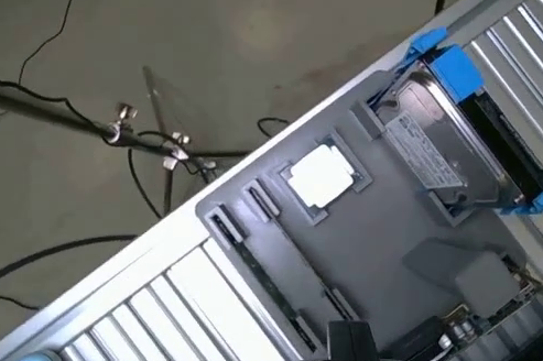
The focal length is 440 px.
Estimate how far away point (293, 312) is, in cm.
36.1
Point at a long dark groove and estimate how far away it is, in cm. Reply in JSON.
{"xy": [264, 276], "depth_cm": 35.9}
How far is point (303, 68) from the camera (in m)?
1.26
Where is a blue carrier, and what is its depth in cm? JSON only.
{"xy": [459, 70], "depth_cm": 23.0}
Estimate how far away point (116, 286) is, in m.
0.37
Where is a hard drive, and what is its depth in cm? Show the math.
Position in the image: (435, 149)
Edge pixels: (394, 86), (487, 207)
Size in pixels = √((487 − 394)² + (207 − 86)²) = 153 px
Physical size ≈ 9.8 cm
Distance = focal length × physical size / size in pixels = 440 × 9.8 / 153 = 28.2 cm
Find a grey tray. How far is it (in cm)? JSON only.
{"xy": [402, 254], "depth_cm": 37.4}
